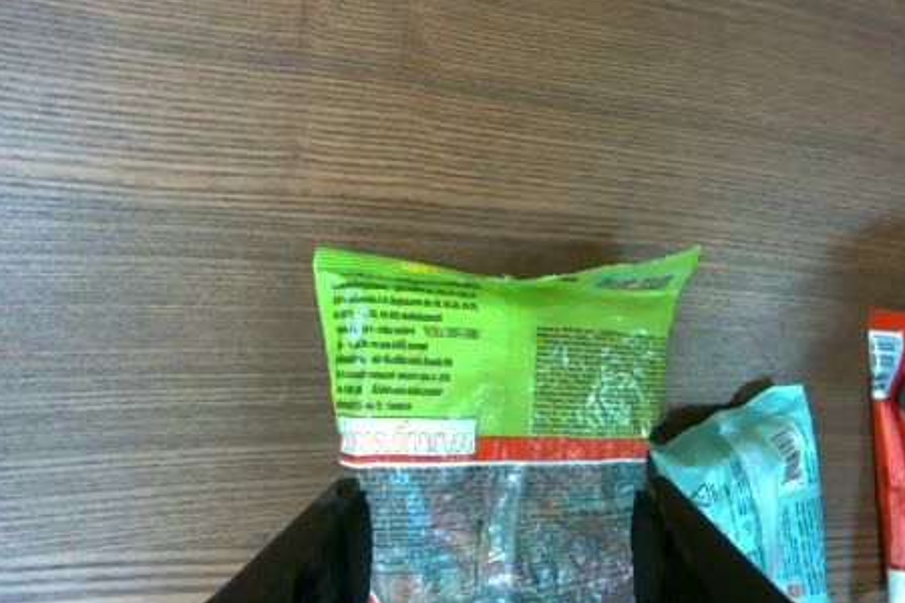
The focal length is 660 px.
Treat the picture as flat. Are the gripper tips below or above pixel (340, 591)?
above

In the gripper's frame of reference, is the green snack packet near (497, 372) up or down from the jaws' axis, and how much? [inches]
down by 2

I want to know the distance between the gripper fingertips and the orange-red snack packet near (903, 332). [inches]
12

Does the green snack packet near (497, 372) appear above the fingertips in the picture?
yes

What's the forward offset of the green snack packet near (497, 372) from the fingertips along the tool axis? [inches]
5

